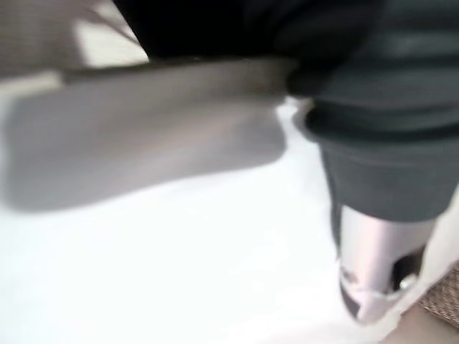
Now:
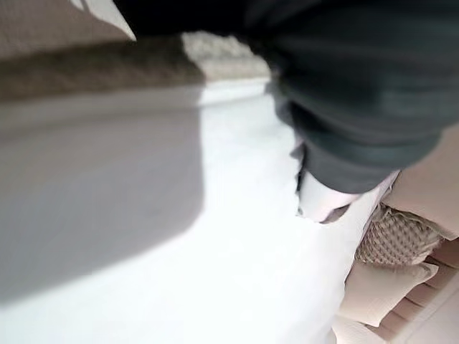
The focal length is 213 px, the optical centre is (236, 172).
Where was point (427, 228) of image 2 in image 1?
out of view
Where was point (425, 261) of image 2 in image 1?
out of view
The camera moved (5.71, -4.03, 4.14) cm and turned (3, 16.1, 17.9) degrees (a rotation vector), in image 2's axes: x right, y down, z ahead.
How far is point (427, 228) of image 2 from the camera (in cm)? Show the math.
In image 1: out of view, so can't triangulate
Estimated depth: about 93.6 cm
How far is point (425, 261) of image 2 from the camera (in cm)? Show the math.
In image 1: out of view, so can't triangulate
Estimated depth: about 111.0 cm
